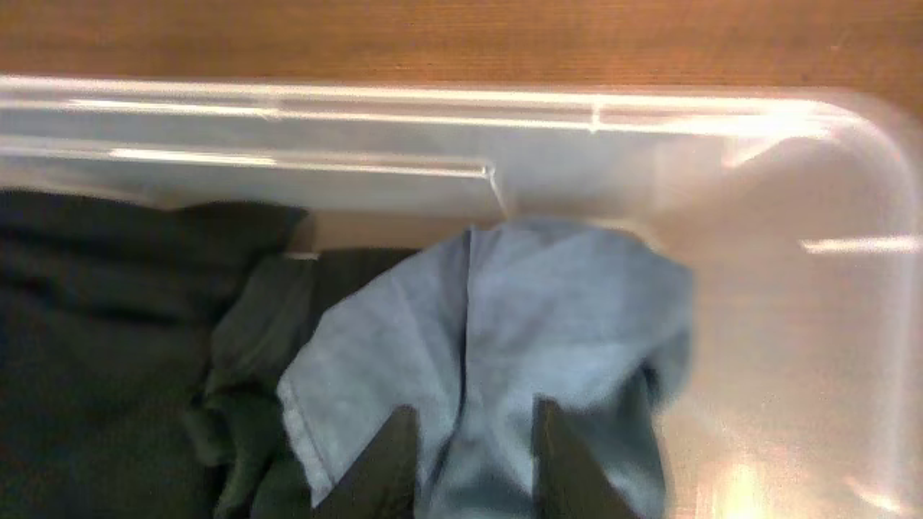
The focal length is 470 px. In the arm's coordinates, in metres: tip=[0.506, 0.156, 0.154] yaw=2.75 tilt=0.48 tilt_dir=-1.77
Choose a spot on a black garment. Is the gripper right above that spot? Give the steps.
Black garment: at (123, 274)
Where the gripper would land: (481, 354)
Gap right in the picture ≈ -0.167 m
Gap up in the picture ≈ 0.032 m
Picture right, in the arm's axes = (cos(yaw), sin(yaw)) = (cos(2.75), sin(2.75)) = (-0.924, 0.382)
Picture up, in the arm's axes = (-sin(yaw), cos(yaw)) = (-0.382, -0.924)
Move = gap right · picture right + gap up · picture up = -0.167 · (-0.924, 0.382) + 0.032 · (-0.382, -0.924) = (0.142, -0.093) m
Goal = tip + move = (0.506, 0.156) + (0.142, -0.093) = (0.648, 0.063) m
Distance to move = √(0.142² + (-0.093)²) = 0.170 m
Lined up (within 0.02 m)? 0.170 ≥ 0.02, so no
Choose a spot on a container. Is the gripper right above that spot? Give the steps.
Container: at (760, 182)
Where the gripper would land: (481, 354)
Gap right in the picture ≈ 0.138 m
Gap up in the picture ≈ 0.080 m
Picture right, in the arm's axes = (cos(yaw), sin(yaw)) = (cos(2.75), sin(2.75)) = (-0.924, 0.382)
Picture up, in the arm's axes = (-sin(yaw), cos(yaw)) = (-0.382, -0.924)
Move = gap right · picture right + gap up · picture up = 0.138 · (-0.924, 0.382) + 0.080 · (-0.382, -0.924) = (-0.158, -0.021) m
Goal = tip + move = (0.506, 0.156) + (-0.158, -0.021) = (0.348, 0.135) m
Distance to move = √((-0.158)² + (-0.021)²) = 0.159 m
Lined up (within 0.02 m)? 0.159 ≥ 0.02, so no
